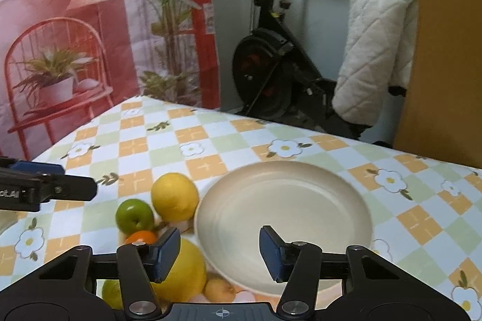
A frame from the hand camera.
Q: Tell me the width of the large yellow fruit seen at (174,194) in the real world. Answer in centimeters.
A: 5.4cm or so.
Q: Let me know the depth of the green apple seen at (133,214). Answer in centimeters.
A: Approximately 26.7cm.
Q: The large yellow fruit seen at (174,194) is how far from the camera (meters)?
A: Estimated at 0.276m.
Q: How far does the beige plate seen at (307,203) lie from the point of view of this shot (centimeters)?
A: The beige plate seen at (307,203) sits about 30.3cm away.
